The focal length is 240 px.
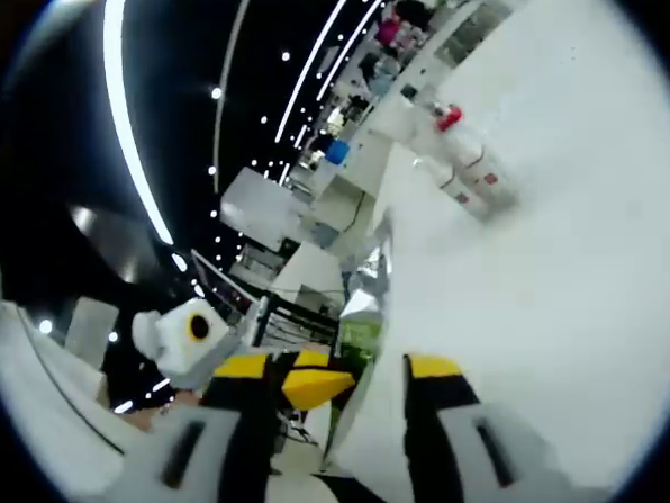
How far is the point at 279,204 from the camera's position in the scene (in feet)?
15.50

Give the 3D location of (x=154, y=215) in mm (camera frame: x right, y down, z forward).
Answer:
(-2221, -442, 2254)

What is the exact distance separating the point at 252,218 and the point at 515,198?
4.74 meters

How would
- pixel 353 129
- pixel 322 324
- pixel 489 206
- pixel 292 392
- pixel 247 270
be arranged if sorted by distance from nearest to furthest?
pixel 292 392, pixel 489 206, pixel 322 324, pixel 353 129, pixel 247 270

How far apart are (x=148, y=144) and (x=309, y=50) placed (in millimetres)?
3872

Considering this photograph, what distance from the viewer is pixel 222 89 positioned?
2.25m

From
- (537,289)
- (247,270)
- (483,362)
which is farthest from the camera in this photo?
(247,270)

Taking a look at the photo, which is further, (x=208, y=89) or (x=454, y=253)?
(x=208, y=89)

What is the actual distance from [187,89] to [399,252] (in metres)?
3.06

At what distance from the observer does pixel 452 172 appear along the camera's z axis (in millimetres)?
239

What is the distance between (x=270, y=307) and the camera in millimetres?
627

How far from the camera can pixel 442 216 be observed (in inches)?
14.63

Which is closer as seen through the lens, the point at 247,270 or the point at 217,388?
the point at 217,388

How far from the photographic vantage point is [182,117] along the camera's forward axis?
2171mm

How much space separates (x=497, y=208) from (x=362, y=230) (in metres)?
3.04

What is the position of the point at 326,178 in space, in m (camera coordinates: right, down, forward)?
(-0.124, -1.065, 3.323)

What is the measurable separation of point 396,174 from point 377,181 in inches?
92.54

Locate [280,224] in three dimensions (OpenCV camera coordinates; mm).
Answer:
(-1090, -540, 4615)

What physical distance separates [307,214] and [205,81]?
9.364 ft

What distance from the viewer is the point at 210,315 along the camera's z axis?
0.608ft

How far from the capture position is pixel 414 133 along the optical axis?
24.1cm

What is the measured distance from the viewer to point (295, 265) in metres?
2.04

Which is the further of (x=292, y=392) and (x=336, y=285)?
(x=336, y=285)
